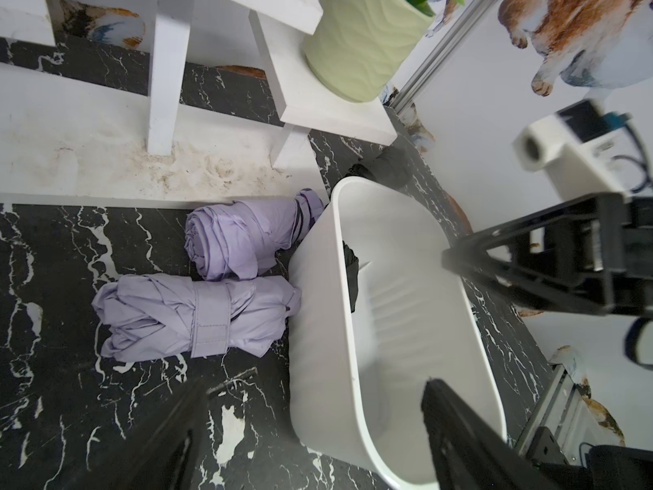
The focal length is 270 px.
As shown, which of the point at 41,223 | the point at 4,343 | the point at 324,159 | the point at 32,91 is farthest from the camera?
the point at 324,159

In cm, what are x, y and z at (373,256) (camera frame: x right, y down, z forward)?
(6.6, 1.5, 39.1)

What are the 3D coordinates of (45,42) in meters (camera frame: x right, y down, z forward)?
(-0.169, -0.114, 0.155)

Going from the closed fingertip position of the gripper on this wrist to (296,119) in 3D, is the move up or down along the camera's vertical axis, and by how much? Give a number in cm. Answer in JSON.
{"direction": "up", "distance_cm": 15.8}

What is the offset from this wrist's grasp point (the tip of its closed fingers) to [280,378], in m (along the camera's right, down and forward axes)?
(-0.046, 0.083, 0.195)

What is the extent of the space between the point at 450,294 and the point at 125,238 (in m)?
0.347

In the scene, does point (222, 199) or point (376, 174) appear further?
point (376, 174)

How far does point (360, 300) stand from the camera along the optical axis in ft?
1.301

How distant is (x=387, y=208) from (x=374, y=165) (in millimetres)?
245

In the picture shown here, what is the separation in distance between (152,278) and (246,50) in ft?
1.408

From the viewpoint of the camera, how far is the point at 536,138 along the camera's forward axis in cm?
21.9

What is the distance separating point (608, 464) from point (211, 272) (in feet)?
1.721

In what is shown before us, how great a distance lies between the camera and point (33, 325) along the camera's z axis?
0.674 feet

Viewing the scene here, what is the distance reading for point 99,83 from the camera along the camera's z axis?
12.69 inches

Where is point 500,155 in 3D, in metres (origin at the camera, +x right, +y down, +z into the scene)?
(0.407, -0.196, 0.652)

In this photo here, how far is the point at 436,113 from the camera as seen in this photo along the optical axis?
74.6 cm

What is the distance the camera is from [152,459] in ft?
0.229

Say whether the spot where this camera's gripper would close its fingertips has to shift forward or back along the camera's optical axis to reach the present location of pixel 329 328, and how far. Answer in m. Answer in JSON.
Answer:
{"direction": "forward", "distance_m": 0.131}

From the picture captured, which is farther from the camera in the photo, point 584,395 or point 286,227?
point 584,395

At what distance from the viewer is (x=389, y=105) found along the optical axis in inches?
31.96

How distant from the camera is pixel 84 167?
0.260 m

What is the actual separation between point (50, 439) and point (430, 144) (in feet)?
2.805

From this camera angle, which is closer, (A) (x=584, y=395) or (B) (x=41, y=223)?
(B) (x=41, y=223)

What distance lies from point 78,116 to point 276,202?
0.223m

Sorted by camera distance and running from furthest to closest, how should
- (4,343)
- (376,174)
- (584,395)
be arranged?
1. (584,395)
2. (376,174)
3. (4,343)

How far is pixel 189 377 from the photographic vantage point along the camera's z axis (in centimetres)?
24.7

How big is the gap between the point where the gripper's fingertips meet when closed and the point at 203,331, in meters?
0.165
